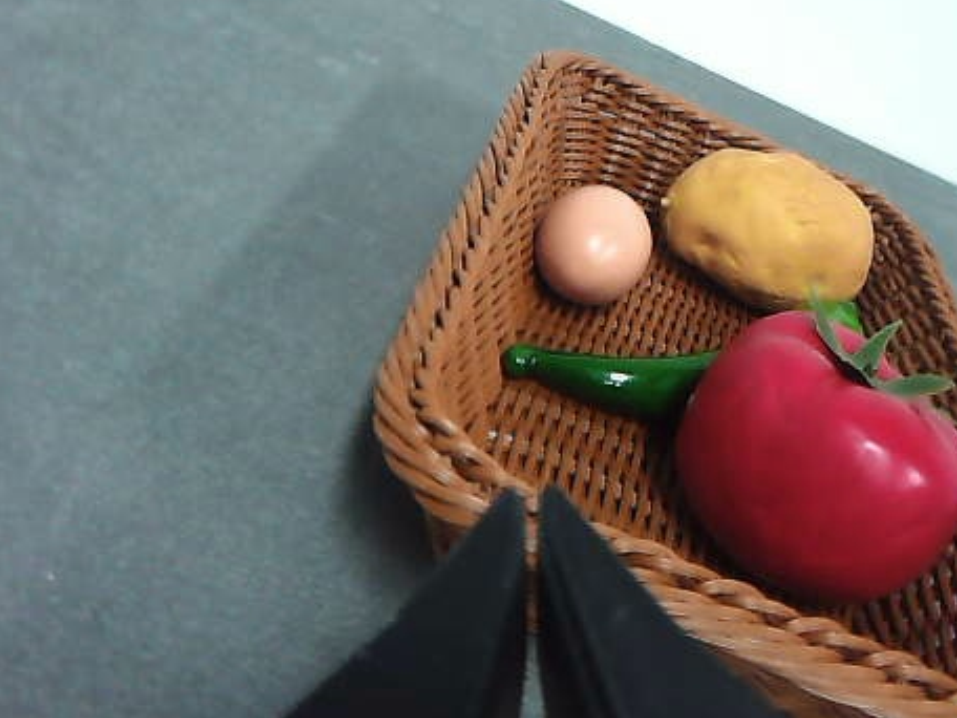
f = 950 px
grip width for the small pale pink fruit at [594, 242]: 41mm.
width across the orange-yellow fruit at [769, 223]: 88mm.
range to the green pepper: 310mm.
farther of the orange-yellow fruit at [769, 223] and the glossy red tomato: The orange-yellow fruit.
